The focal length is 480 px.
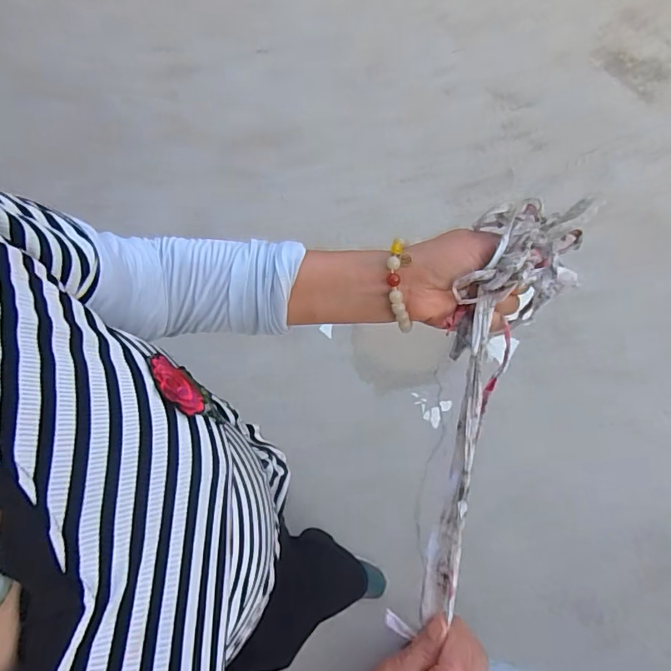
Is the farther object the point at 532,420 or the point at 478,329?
the point at 532,420

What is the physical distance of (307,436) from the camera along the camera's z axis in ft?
4.562

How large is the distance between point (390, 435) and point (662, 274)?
3.192 feet

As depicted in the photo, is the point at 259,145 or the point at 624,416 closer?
the point at 624,416

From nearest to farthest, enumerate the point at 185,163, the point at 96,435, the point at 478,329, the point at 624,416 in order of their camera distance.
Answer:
the point at 96,435
the point at 478,329
the point at 624,416
the point at 185,163

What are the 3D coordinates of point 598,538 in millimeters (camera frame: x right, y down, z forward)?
(665, 513, 1216)

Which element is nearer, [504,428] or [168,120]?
[504,428]

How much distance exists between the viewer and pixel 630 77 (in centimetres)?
177.6

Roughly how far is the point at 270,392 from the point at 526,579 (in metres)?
0.832

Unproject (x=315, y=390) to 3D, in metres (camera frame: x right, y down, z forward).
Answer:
(-0.060, 0.164, 1.421)

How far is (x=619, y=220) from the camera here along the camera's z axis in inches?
61.38

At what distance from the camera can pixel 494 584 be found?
3.892ft

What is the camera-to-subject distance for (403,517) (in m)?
1.244

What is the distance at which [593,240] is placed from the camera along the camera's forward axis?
1.528 meters

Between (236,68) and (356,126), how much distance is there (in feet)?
1.863

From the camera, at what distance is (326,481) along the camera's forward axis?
4.359ft

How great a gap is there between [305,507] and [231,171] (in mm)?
1204

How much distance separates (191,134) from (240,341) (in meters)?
0.865

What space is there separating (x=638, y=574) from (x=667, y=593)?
0.212 ft

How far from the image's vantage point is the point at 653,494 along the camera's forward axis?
48.57 inches

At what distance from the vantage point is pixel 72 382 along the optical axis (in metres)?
0.221

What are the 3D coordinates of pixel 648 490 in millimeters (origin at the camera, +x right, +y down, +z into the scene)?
(805, 400, 1237)

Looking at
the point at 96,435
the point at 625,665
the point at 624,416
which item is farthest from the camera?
the point at 624,416
